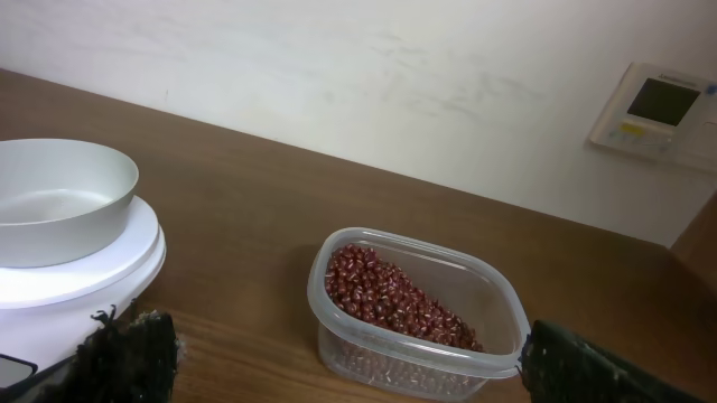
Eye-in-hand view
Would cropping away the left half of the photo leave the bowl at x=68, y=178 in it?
no
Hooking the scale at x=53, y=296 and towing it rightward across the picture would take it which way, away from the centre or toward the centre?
toward the centre
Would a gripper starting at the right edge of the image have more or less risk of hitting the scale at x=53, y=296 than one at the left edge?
less
